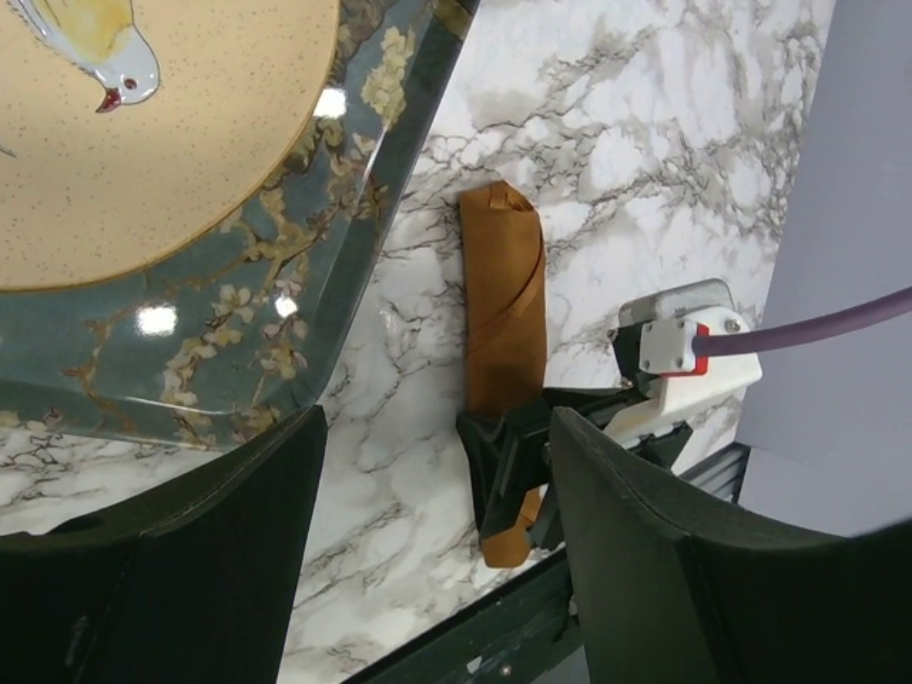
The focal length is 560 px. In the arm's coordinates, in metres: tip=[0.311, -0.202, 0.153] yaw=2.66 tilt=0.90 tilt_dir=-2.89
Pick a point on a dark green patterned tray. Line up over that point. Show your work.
Dark green patterned tray: pixel (191, 349)
Where the gripper would land: (235, 322)
Gap right in the image ≈ -0.020 m
Gap up in the image ≈ -0.007 m
Image right, in the arm's axes = (cos(yaw), sin(yaw)) = (cos(2.66), sin(2.66)) = (-0.886, 0.463)
Image up, in the arm's axes = (-sin(yaw), cos(yaw)) = (-0.463, -0.886)
Move = gap right × image right + gap up × image up = -0.020 × (-0.886, 0.463) + (-0.007) × (-0.463, -0.886) = (0.021, -0.003) m
Goal = tip + move = (0.311, -0.202) + (0.021, -0.003) = (0.332, -0.205) m
Length of the move = √(0.021² + (-0.003)²) = 0.021 m
Lined up before the move (within 0.02 m)? 0.021 ≥ 0.02, so no
